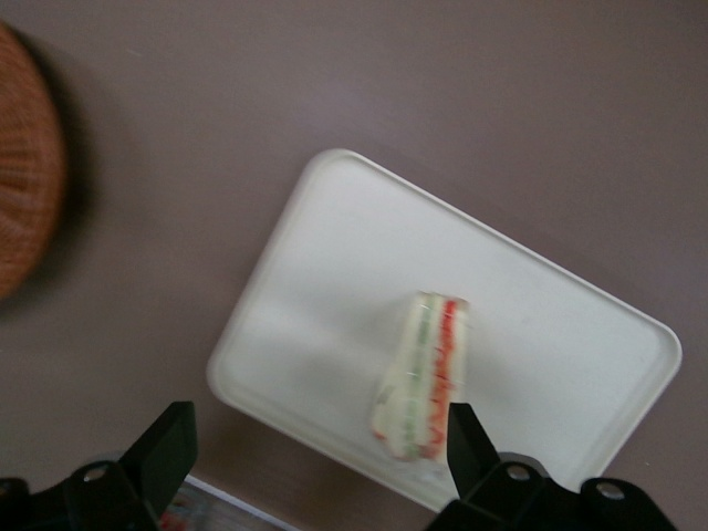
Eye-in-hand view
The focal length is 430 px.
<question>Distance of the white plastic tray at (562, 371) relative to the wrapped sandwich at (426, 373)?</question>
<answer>Estimated: 0.132 m.</answer>
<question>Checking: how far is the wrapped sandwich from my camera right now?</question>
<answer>Its depth is about 0.390 m.</answer>
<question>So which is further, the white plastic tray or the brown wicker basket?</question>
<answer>The white plastic tray is deeper.</answer>
